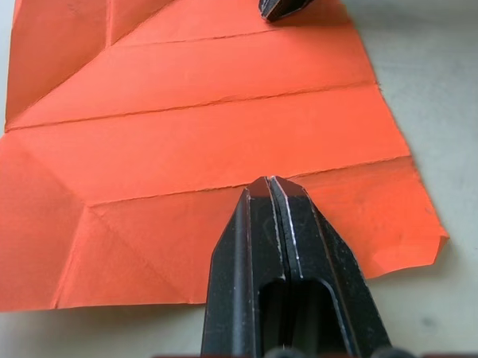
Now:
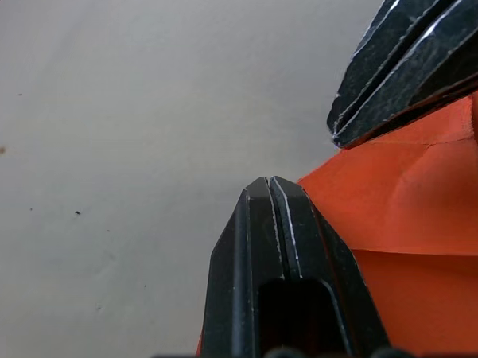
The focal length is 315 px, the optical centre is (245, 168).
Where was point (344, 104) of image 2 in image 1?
moved
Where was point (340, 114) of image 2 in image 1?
moved
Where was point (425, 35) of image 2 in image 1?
out of view
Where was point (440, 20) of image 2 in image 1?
out of view
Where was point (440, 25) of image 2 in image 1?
out of view
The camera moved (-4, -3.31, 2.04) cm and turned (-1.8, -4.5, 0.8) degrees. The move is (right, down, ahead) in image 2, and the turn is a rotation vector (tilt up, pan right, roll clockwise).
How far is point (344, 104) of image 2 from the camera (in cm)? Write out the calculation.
Same point in image 1: it moved, so can't triangulate
Depth ≈ 7.8 cm
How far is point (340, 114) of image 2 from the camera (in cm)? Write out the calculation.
Same point in image 1: it moved, so can't triangulate
Depth ≈ 7.8 cm
